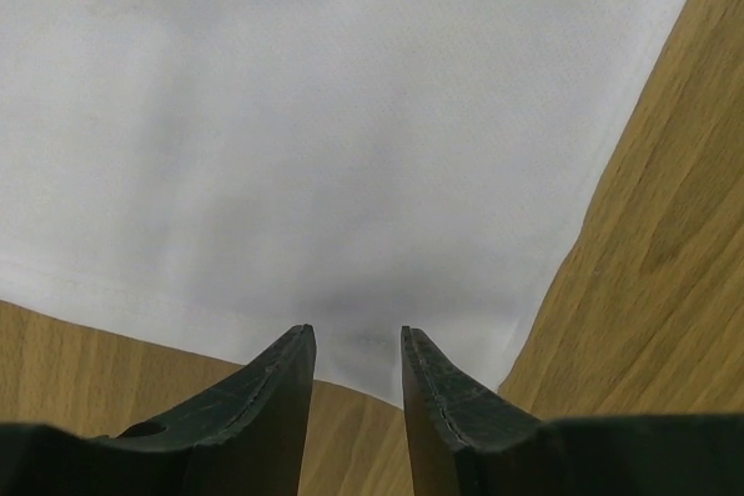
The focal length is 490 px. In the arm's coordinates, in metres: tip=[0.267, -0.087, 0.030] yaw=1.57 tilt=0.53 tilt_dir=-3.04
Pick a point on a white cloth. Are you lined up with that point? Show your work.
White cloth: at (220, 161)
Going straight down, the gripper lands at: (361, 309)
Offset right in the image ≈ -0.042 m
Offset up in the image ≈ 0.050 m
Image right, in the arm's axes = (cos(yaw), sin(yaw)) = (cos(1.57), sin(1.57)) = (0.001, 1.000)
Image up, in the arm's axes = (-sin(yaw), cos(yaw)) = (-1.000, 0.001)
Move = offset right × image right + offset up × image up = -0.042 × (0.001, 1.000) + 0.050 × (-1.000, 0.001) = (-0.050, -0.042) m
Goal = tip + move = (0.267, -0.087) + (-0.050, -0.042) = (0.217, -0.129) m
Length of the move = √((-0.050)² + (-0.042)²) = 0.065 m
Lined up (within 0.02 m)? 0.065 ≥ 0.02, so no
